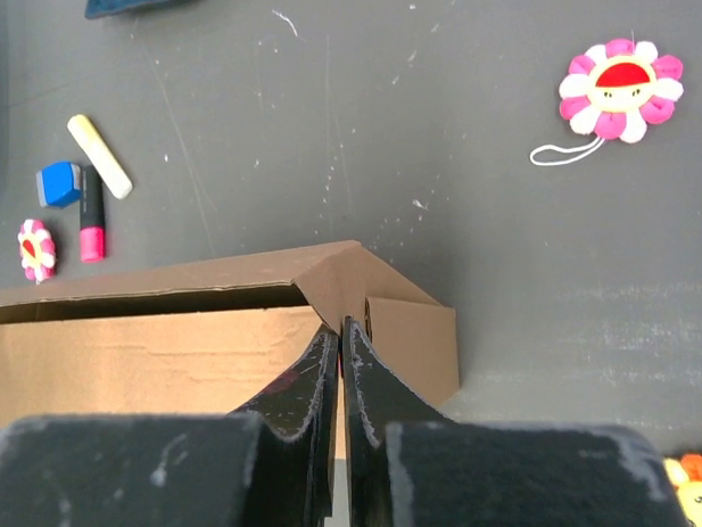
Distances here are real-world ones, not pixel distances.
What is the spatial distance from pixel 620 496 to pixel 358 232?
0.342 m

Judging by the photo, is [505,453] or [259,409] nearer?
[505,453]

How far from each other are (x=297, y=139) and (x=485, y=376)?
253 millimetres

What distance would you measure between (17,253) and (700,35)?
0.699 metres

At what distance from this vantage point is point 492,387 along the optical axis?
0.320 meters

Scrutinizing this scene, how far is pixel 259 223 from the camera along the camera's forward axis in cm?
40.8

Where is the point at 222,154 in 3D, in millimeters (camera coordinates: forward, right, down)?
(431, -124, -105)

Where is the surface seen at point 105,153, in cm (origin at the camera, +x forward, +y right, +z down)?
(48.0, -26.5, -11.9)

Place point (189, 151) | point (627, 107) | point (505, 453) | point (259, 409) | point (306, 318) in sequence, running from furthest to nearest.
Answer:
1. point (189, 151)
2. point (627, 107)
3. point (306, 318)
4. point (259, 409)
5. point (505, 453)

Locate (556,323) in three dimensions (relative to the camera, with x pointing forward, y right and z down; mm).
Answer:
(306, 143, 42)

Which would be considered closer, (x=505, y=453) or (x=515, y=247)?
(x=505, y=453)

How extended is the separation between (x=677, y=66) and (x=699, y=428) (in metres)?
0.227

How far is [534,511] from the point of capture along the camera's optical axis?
1.16 inches

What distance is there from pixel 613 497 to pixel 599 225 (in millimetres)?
312

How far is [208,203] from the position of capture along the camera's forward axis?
0.433 metres

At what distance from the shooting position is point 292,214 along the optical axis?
39.5 cm

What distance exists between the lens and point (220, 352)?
188 millimetres

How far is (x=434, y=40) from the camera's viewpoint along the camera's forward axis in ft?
1.165

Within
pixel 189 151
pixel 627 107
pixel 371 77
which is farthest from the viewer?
pixel 189 151

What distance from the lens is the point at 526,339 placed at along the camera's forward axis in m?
0.313

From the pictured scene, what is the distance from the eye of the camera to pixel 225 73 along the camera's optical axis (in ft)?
1.429

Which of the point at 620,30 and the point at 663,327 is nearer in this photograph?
the point at 663,327

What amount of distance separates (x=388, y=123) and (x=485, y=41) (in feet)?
0.309
